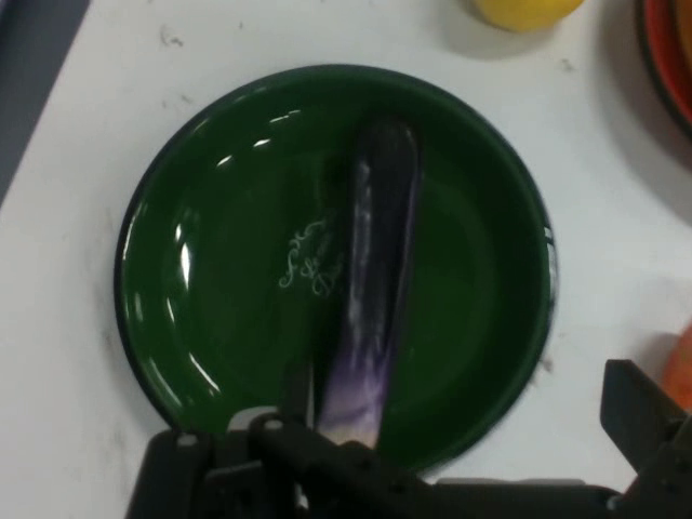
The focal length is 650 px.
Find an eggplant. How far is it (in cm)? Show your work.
Position in the image: (385, 170)
Opposite edges: (347, 277), (407, 285)
Span in pixels = sqrt((407 - 347)**2 + (285 - 277)**2) = 61 px
True span ~ 2.9 cm
Depth = focal length * true span / span in pixels = 650 * 2.9 / 61 = 30.9 cm
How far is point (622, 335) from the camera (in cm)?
34.1
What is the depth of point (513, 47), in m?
0.39
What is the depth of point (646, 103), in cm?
37.4
